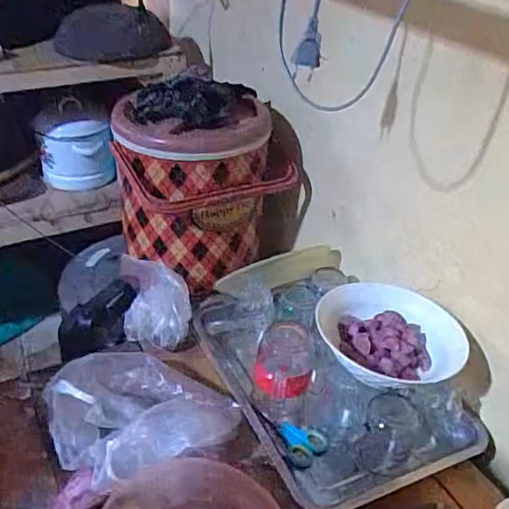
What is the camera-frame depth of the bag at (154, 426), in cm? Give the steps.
Opposite edges: (47, 420), (241, 420)
Physical size parallel to the image plane ≈ 25.1 cm
Size in pixels = 241 − 47 = 194 px
Focal length ≈ 560 px
Distance from the camera = focal length × physical size ÷ size in pixels = 560 × 25.1 ÷ 194 = 72.5 cm
